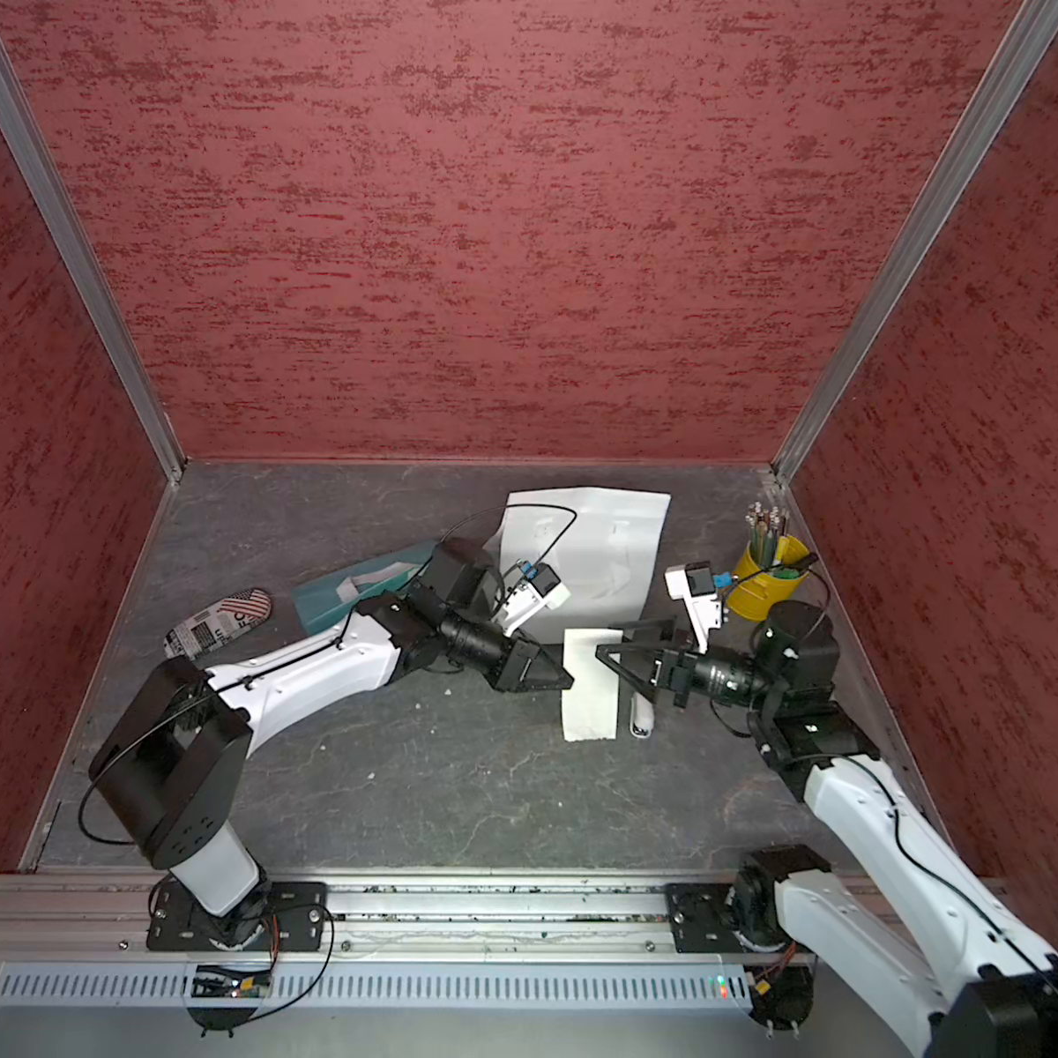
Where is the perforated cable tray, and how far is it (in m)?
(12, 987), 0.715 m
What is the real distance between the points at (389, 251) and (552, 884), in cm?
88.1
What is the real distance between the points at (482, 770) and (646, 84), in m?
0.892
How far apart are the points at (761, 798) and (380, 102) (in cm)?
101.8
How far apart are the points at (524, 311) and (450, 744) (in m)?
0.662
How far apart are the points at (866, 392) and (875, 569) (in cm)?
28.7
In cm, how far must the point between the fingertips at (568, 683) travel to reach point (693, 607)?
17.2
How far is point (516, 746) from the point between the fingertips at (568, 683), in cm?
19.4
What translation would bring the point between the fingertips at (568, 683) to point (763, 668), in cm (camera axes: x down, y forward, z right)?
-4.2, -11.0, 17.5
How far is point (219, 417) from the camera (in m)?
1.190
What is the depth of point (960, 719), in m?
0.846
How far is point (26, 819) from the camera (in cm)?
85.3
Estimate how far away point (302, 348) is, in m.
1.063
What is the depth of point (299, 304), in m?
1.000
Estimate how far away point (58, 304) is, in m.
0.916
